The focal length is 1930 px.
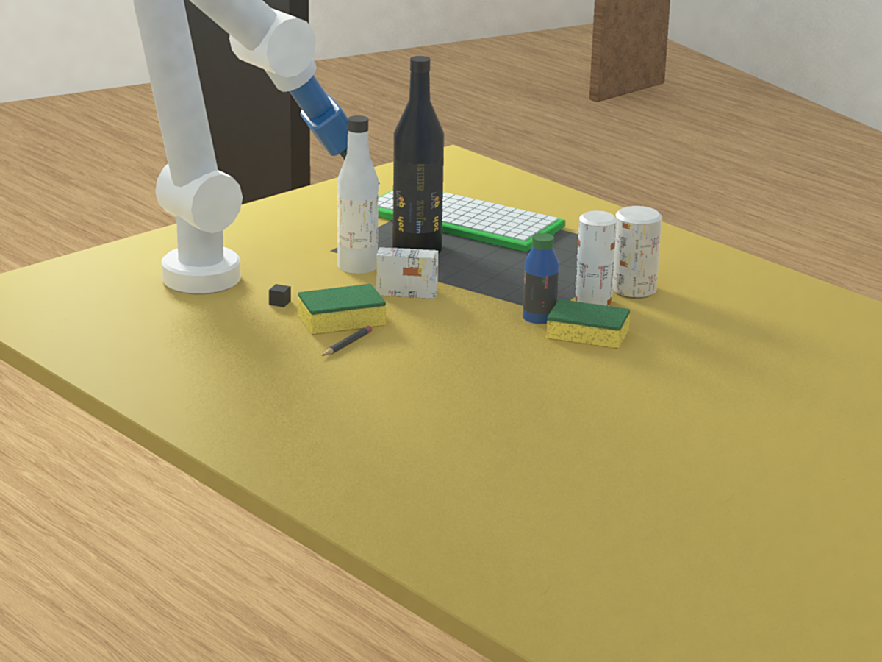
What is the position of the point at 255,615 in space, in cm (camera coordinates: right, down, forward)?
(-32.9, 50.3, 341.8)

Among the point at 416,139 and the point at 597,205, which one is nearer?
the point at 416,139

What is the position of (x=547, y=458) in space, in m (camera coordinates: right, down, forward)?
(0.130, 0.156, 2.353)

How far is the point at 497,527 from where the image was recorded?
2200mm

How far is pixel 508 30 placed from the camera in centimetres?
687.4

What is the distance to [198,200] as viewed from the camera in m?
2.724

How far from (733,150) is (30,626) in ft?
10.077

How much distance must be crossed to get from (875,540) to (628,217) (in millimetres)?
736

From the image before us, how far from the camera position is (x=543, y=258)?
8.797 feet

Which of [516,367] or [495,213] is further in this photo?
[495,213]

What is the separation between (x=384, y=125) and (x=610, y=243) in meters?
3.263

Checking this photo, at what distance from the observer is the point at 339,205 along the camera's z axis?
2.844m

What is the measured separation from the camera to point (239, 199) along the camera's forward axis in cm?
277.2

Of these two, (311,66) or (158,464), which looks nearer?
(311,66)

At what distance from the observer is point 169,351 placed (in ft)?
8.559

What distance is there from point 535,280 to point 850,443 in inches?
20.42

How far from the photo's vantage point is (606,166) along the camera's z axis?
5621 millimetres
